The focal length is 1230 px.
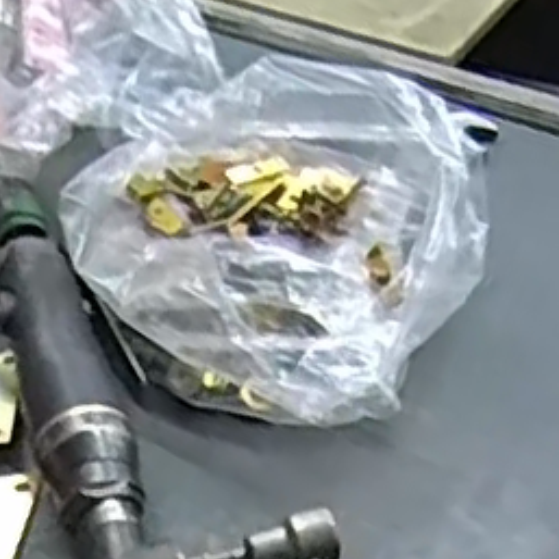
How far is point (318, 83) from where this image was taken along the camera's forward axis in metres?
0.578

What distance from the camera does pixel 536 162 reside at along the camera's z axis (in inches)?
25.51

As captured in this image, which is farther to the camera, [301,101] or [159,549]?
[301,101]

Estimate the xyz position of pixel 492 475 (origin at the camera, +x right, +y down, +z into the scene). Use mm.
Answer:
(89, 82, 511)

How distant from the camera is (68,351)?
53.9 centimetres

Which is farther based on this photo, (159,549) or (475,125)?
(475,125)

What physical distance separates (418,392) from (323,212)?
101mm

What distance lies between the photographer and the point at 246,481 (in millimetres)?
519

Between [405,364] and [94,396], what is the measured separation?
0.134m

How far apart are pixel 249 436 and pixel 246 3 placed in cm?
36.8

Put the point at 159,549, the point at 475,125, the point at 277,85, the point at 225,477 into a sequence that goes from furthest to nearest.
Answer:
the point at 475,125 > the point at 277,85 > the point at 225,477 > the point at 159,549

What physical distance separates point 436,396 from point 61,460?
16.6cm

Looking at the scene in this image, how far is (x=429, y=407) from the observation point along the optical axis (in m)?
0.538

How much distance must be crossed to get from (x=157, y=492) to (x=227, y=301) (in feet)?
0.294

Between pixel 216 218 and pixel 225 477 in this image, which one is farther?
pixel 216 218

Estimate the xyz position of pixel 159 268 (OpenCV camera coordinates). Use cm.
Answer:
(-5.4, -0.5, 55.7)

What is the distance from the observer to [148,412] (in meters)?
0.544

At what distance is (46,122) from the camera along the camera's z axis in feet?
1.979

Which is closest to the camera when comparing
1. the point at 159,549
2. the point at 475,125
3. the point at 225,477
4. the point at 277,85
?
the point at 159,549

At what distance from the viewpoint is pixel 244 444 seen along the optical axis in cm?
53.1

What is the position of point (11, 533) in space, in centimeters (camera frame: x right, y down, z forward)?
(-11.0, 10.5, 50.3)

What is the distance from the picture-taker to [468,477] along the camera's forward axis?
1.673 ft

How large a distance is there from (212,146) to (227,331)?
12.8 cm
